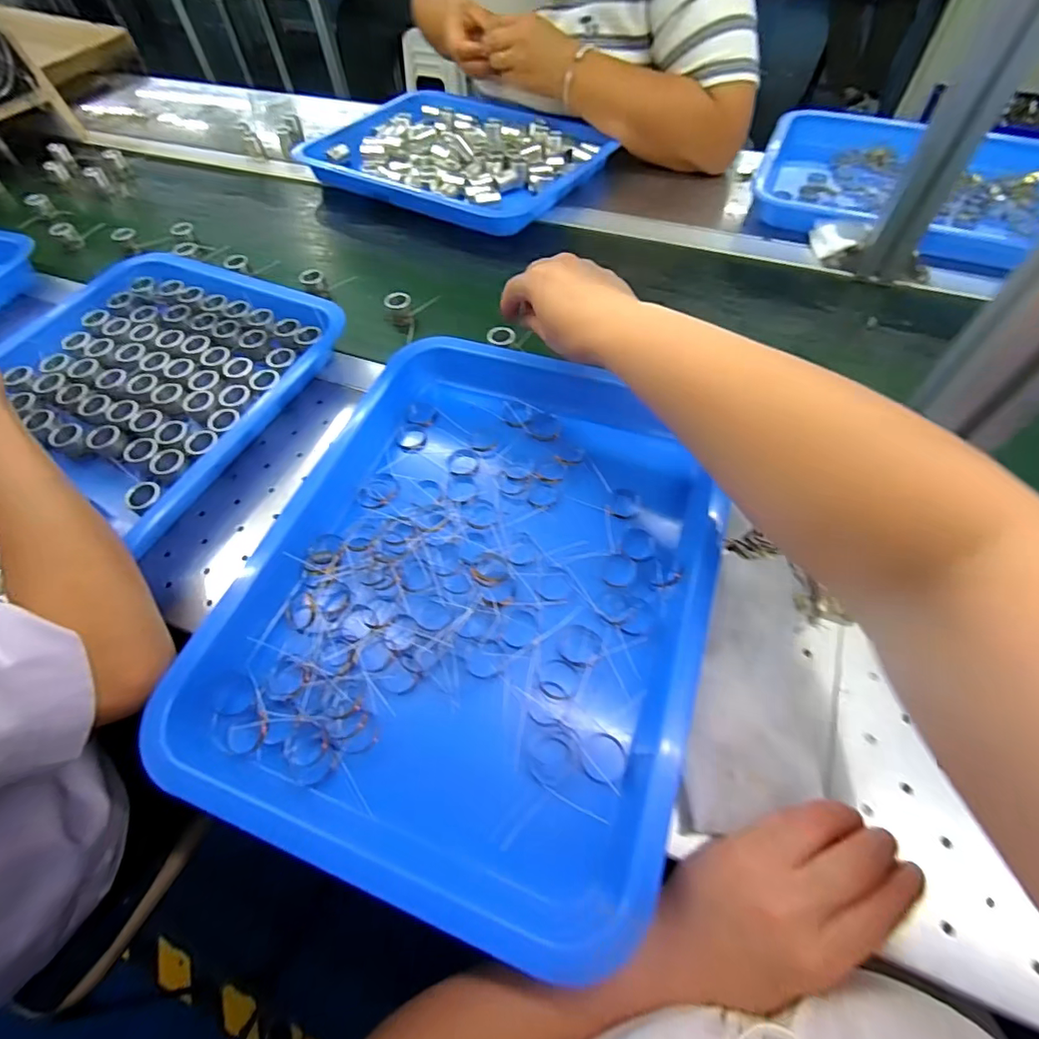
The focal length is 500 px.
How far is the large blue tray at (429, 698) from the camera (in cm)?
34.7
